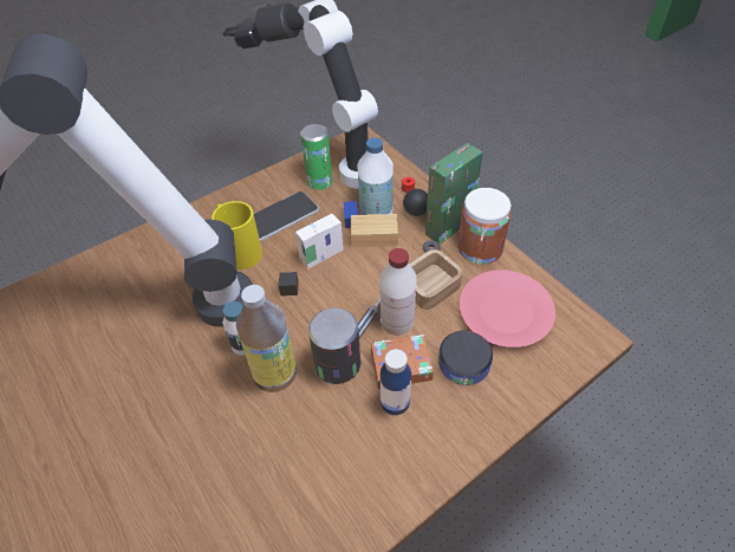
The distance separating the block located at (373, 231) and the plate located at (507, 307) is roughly 28 cm.
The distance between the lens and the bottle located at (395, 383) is 84 cm.
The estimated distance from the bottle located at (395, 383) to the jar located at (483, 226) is 33 cm.
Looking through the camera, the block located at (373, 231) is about 110 cm away.
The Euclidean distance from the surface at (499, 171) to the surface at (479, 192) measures 123 cm.
